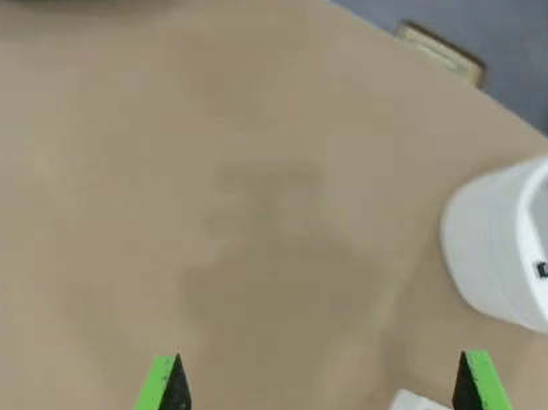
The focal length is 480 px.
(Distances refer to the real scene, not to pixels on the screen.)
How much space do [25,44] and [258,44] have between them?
22.7 centimetres

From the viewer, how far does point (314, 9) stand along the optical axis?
0.42m

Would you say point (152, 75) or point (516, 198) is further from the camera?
point (152, 75)

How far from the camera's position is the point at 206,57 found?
1.351 feet

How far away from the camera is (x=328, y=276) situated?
0.40 metres

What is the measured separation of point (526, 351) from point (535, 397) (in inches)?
2.09

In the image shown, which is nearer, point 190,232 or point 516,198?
point 516,198

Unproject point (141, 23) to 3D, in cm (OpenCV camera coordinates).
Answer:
(-12.4, -16.7, 41.1)

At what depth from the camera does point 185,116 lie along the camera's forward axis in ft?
1.34

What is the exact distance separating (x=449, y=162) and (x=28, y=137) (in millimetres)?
387

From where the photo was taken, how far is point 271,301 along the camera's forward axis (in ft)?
1.31

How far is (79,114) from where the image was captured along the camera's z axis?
40.4cm

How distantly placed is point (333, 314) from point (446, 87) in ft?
0.77

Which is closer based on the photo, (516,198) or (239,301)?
(516,198)

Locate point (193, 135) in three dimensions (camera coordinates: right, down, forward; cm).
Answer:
(-7.0, -6.0, 40.7)

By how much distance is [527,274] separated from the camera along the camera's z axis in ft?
0.90

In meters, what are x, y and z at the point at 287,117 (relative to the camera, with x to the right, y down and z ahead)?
(0.011, -0.076, 0.412)

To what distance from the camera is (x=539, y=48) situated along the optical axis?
1376mm

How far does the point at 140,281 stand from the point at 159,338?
2.01 inches

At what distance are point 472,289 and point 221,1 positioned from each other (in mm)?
339

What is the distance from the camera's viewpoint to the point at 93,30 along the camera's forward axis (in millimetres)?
409
